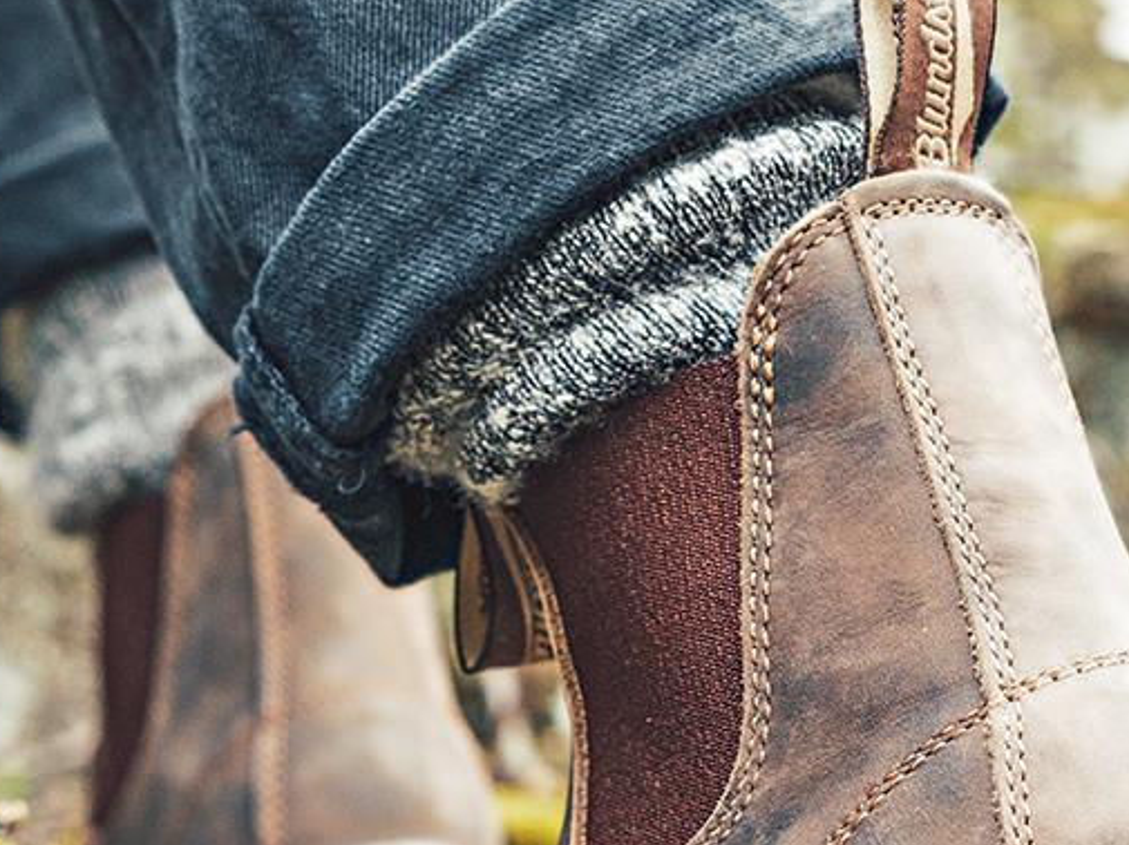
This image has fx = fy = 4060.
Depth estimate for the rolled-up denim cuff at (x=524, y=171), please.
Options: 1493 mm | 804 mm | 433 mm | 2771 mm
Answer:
804 mm
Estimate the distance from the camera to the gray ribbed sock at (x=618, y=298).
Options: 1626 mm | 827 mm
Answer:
827 mm
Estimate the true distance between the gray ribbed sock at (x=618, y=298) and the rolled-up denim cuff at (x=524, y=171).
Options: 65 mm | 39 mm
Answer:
39 mm
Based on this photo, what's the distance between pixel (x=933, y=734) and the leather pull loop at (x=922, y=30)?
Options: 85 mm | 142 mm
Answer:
142 mm
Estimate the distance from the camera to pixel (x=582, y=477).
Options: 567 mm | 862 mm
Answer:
862 mm
